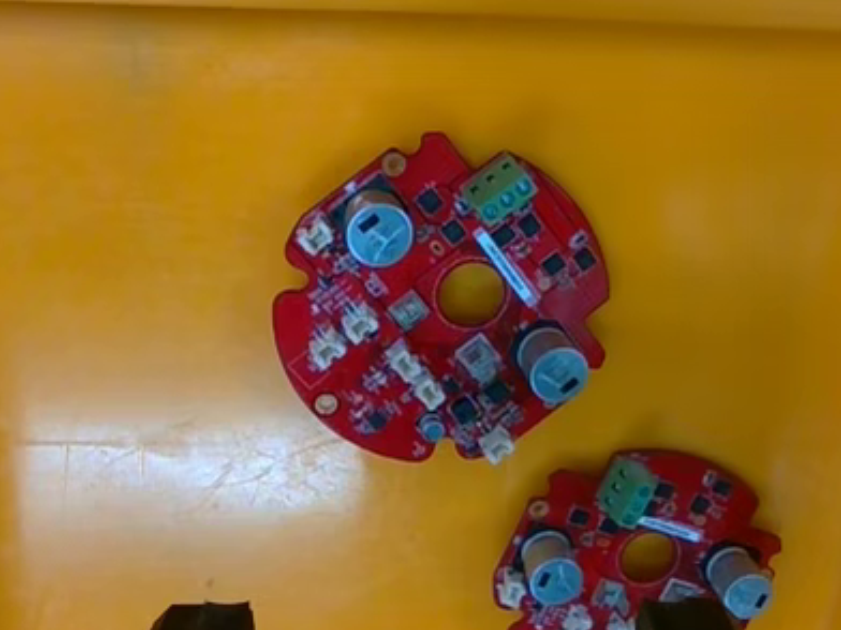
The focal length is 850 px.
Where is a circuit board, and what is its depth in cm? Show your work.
Location: (370, 339)
Edge pixels: (316, 415), (563, 192)
Apparent size = sqrt((563 - 316)**2 + (415 - 192)**2) = 333 px
True size ~ 9.1 cm
Depth = focal length * true size / apparent size = 850 * 9.1 / 333 = 23.2 cm
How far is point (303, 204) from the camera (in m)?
0.225
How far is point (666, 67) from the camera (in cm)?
21.7
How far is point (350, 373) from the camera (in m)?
0.229
